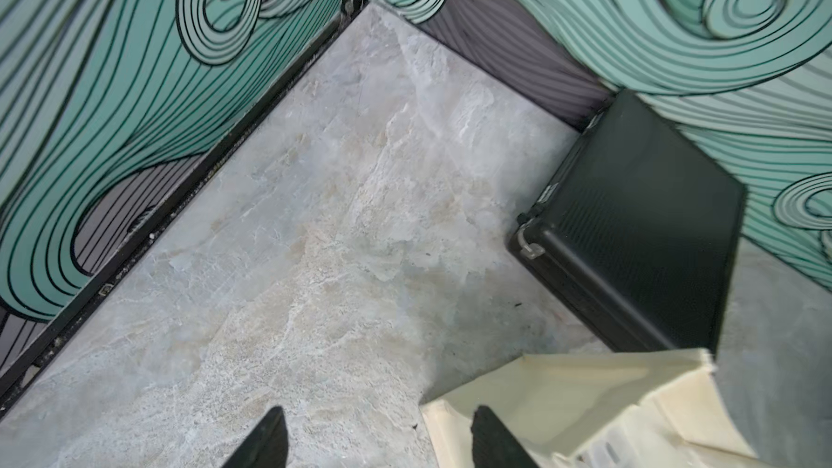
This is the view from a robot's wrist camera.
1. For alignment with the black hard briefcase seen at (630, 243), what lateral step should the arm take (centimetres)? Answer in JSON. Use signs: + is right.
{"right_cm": 26.4}
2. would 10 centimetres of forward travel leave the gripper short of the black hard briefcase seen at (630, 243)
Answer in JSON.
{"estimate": true}
